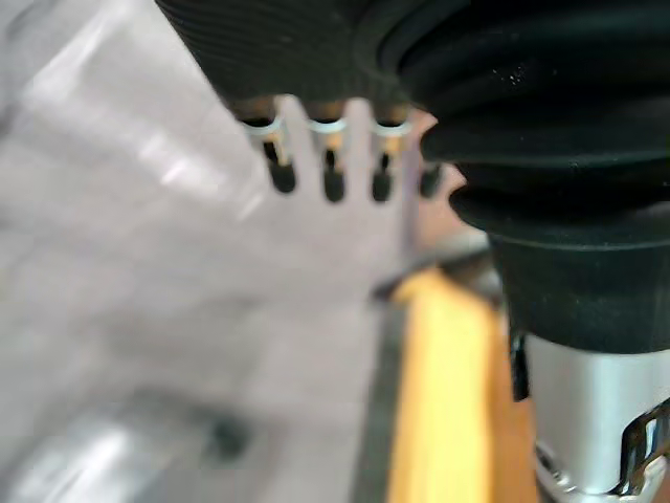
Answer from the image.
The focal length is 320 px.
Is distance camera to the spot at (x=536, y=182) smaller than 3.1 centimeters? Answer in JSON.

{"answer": false}

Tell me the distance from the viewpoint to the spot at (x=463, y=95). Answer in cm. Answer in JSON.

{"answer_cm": 6.2}

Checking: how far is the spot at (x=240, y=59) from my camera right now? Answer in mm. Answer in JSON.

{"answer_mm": 86}

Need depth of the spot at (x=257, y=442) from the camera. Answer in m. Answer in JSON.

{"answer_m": 0.532}

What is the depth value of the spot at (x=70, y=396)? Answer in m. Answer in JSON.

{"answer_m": 0.422}

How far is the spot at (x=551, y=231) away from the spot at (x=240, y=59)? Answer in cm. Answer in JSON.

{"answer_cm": 8.7}

